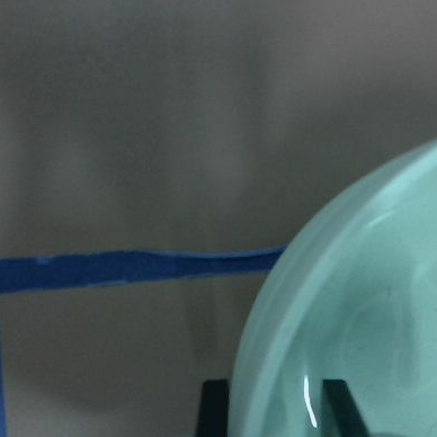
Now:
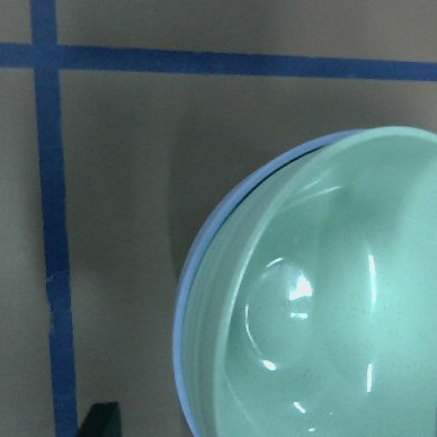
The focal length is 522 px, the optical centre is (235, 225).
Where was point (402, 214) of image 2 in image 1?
out of view
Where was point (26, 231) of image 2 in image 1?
out of view
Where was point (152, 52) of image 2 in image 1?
out of view
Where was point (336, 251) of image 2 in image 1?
out of view
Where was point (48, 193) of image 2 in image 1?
out of view
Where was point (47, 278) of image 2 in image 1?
out of view
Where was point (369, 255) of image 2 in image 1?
out of view
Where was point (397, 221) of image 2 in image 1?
out of view
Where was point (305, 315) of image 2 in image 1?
out of view
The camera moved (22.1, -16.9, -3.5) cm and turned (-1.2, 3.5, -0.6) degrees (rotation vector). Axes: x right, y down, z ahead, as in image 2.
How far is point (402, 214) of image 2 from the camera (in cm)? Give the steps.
Match in image 1: out of view, so can't triangulate
Depth by eye: about 24.1 cm
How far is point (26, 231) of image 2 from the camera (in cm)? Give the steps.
Match in image 1: out of view, so can't triangulate
Depth by eye: about 22.4 cm
